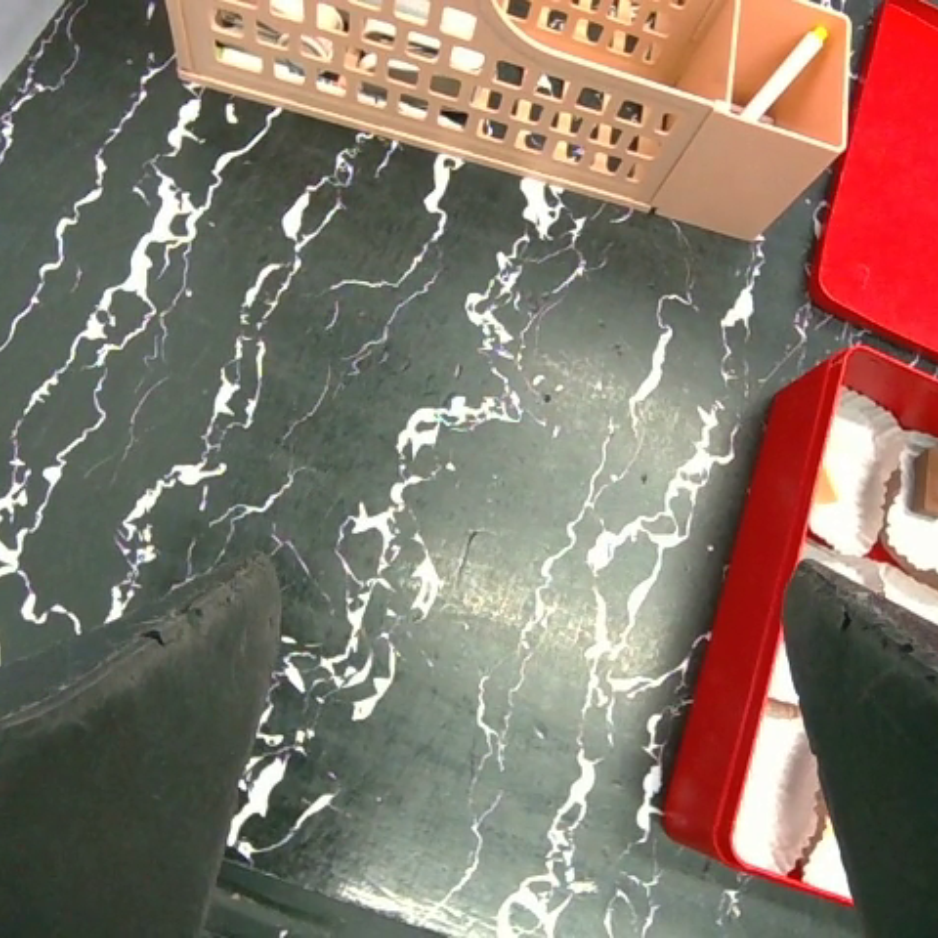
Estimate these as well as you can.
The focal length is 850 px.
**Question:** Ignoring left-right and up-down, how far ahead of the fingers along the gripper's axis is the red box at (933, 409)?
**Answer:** 22.6 centimeters.

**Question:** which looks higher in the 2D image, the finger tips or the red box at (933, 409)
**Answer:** The red box at (933, 409).

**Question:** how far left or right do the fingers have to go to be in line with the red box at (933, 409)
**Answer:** 20.6 centimeters to the right.

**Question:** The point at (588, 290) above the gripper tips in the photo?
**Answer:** Yes.

